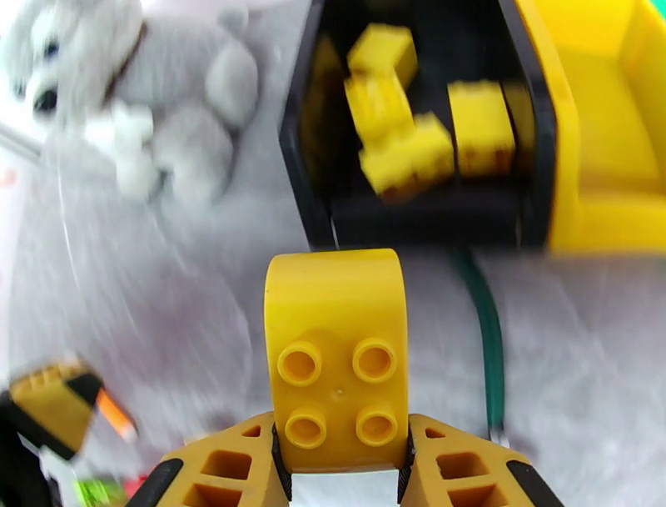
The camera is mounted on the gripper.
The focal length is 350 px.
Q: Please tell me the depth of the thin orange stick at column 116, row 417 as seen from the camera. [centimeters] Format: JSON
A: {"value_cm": 22.7}
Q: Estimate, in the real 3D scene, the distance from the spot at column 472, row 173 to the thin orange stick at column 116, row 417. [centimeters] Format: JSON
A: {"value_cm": 32.8}
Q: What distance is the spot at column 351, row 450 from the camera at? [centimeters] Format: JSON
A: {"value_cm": 7.5}
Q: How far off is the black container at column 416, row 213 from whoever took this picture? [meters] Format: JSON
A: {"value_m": 0.157}
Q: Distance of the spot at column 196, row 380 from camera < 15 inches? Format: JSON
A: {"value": true}
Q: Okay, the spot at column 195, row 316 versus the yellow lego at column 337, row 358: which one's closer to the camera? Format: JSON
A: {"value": "yellow lego at column 337, row 358"}
